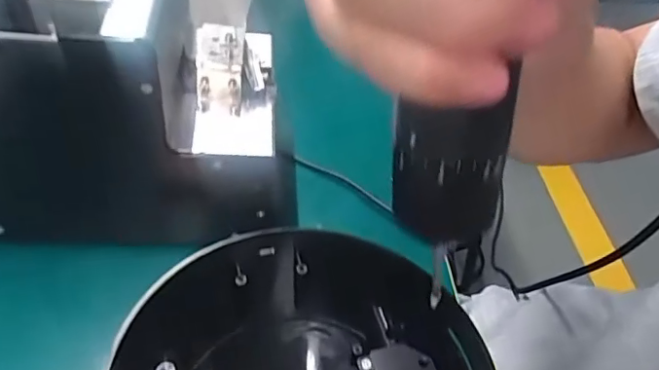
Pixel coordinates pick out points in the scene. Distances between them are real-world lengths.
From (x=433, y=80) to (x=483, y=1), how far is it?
0.068 feet

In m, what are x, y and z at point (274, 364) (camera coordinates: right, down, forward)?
(-0.026, 0.083, 0.248)

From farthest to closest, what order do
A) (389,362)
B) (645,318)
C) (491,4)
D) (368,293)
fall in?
1. (645,318)
2. (368,293)
3. (389,362)
4. (491,4)

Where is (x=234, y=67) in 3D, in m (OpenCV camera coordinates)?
(-0.053, -0.065, 0.304)

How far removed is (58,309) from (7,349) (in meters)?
0.032

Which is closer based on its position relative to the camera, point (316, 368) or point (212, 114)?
point (316, 368)

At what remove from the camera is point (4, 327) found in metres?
0.292

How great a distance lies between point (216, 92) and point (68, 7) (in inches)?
3.39

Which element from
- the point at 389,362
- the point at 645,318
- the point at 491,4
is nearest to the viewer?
the point at 491,4

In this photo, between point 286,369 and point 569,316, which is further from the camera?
point 569,316

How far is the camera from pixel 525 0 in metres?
0.126

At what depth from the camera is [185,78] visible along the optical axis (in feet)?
1.094

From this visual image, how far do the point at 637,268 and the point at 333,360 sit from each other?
1.340ft

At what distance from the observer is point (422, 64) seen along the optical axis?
0.134 metres

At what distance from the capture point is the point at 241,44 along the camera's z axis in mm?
321

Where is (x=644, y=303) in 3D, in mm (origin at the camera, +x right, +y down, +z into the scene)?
(167, 63, 290)

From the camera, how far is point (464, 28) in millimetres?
128

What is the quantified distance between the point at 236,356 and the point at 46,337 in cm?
12.8

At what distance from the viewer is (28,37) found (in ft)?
0.766

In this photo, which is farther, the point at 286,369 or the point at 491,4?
the point at 286,369

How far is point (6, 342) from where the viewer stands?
0.952 ft

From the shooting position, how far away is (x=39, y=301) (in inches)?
11.91
